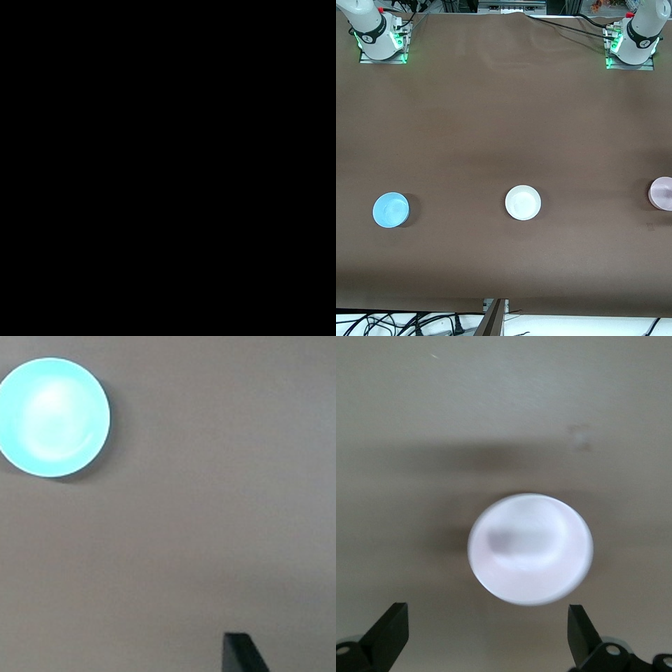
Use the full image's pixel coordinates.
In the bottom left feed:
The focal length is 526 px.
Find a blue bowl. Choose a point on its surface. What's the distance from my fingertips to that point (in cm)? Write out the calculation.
Where the fingertips would meet: at (73, 644), depth ≈ 16.4 cm
Blue bowl: at (49, 416), depth ≈ 56.6 cm
Forward = object depth - fingertip depth = 56.6 - 16.4 = 40.2 cm
Right of the fingertips ≈ -5.2 cm
Down from the fingertips ≈ -9.9 cm
Distance = √(forward² + right² + down²) = √(40.2² + (-5.2)² + (-9.9)²) = 41.7 cm
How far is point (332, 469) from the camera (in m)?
0.573
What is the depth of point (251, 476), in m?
0.574
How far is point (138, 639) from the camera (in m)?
0.577
